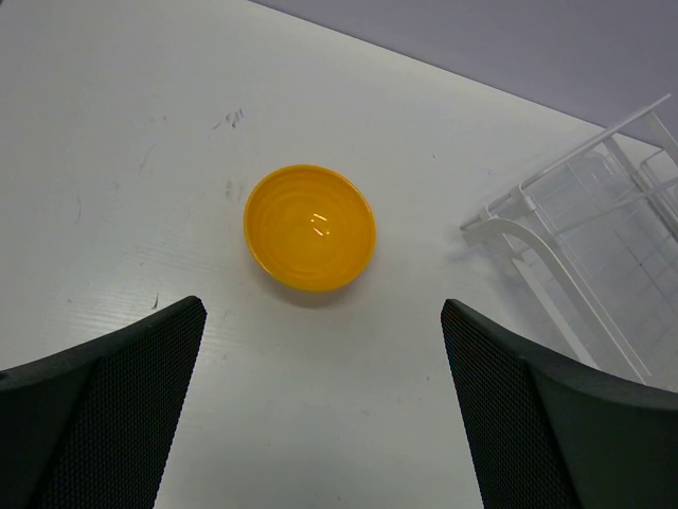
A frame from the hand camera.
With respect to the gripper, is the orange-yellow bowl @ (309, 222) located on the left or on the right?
left
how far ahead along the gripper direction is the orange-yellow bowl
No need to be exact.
211mm
